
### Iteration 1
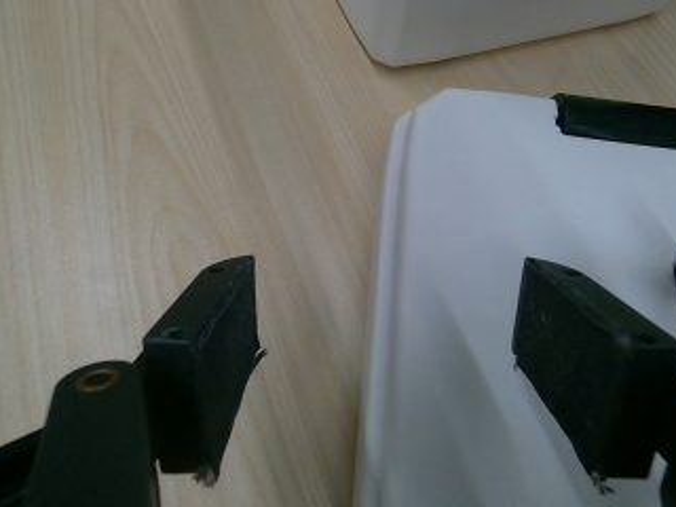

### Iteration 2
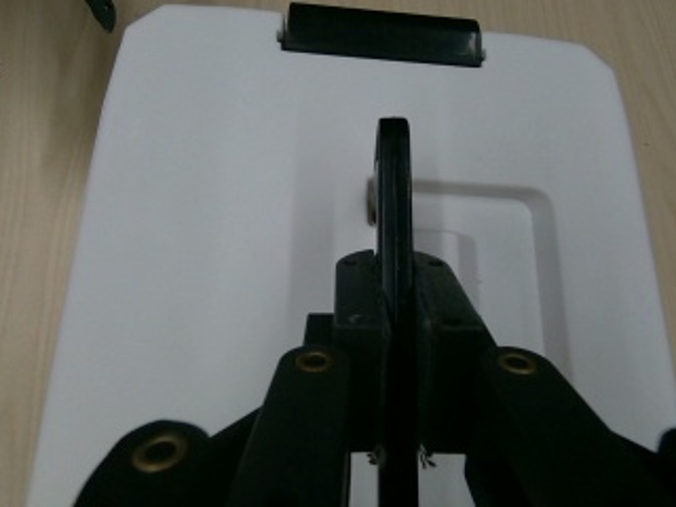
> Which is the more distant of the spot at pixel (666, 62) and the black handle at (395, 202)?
The spot at pixel (666, 62).
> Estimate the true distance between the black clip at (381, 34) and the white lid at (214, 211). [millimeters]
Approximately 75 millimetres.
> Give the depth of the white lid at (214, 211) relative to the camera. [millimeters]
Approximately 113 millimetres.
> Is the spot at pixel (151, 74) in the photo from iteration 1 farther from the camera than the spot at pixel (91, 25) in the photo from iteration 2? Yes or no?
No.
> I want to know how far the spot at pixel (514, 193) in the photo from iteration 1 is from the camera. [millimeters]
Approximately 144 millimetres.
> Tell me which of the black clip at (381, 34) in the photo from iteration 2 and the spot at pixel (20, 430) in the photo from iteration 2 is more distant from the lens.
The spot at pixel (20, 430) in the photo from iteration 2.
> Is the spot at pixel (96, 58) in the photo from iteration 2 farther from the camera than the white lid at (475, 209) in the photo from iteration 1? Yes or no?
Yes.
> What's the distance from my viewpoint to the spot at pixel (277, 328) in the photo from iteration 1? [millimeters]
Approximately 151 millimetres.
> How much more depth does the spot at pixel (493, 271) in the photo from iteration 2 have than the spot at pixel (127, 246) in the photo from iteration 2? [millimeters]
Approximately 24 millimetres.
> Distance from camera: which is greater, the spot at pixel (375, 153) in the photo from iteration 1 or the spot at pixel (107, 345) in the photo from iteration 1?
The spot at pixel (375, 153) in the photo from iteration 1.
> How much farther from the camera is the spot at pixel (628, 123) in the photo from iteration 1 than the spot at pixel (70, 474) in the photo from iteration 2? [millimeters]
66 millimetres.
